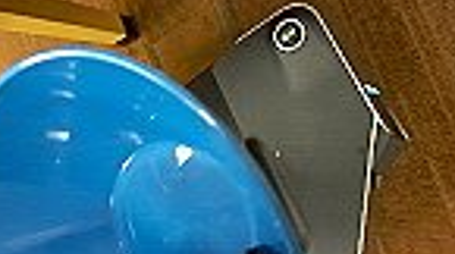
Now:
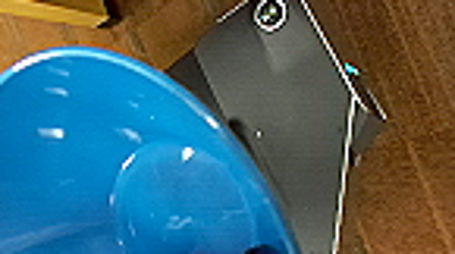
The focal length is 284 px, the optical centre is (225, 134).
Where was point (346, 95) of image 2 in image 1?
[368, 117]
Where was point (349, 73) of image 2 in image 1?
[372, 95]
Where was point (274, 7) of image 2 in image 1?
[293, 29]
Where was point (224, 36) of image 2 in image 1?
[242, 55]
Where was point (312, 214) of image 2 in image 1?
[332, 237]
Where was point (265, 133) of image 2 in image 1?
[283, 152]
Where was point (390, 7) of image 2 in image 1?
[409, 26]
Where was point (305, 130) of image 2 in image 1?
[325, 150]
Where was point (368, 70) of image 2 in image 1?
[386, 88]
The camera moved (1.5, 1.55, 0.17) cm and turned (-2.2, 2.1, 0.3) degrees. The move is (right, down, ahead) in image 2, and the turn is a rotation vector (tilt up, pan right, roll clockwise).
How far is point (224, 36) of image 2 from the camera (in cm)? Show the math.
Same point in image 1: (242, 55)
Lens distortion: small
Corrected for the turn = (242, 55) rotated by (2.2, -2.1, -0.3) degrees = (231, 43)
Shift in x = 231 − 224 = 7 px, too small to triangulate
Estimated depth ≈ 54.3 cm
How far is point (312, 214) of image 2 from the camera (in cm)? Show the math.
Same point in image 1: (332, 237)
Lens distortion: small
Corrected for the turn = (332, 237) rotated by (2.2, -2.1, -0.3) degrees = (319, 223)
Shift in y = 223 − 214 = 9 px, too small to triangulate
Estimated depth ≈ 50.2 cm
